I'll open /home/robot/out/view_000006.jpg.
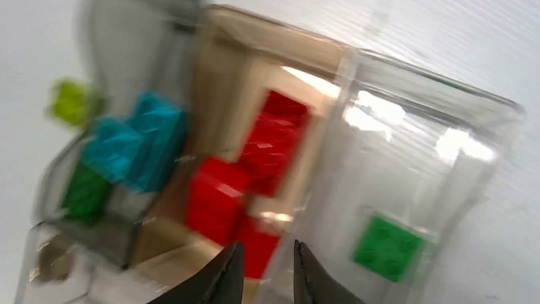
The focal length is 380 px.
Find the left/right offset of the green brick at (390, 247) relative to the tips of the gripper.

Right: 6.9cm

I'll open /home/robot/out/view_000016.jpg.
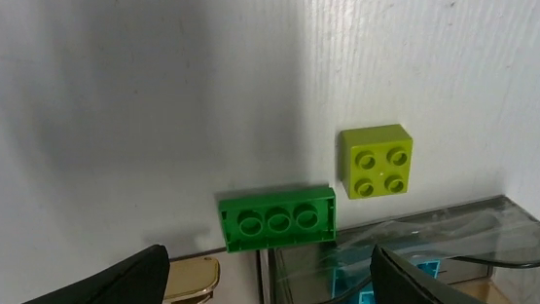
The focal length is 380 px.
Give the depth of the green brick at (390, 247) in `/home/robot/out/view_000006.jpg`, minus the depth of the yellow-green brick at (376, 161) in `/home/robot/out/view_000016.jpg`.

4.0cm

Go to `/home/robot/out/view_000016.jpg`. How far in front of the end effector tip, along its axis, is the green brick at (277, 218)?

5.1cm

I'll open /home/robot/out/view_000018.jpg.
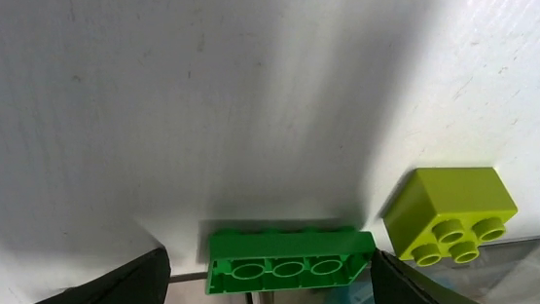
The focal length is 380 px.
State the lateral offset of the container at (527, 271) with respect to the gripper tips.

Right: 12.3cm

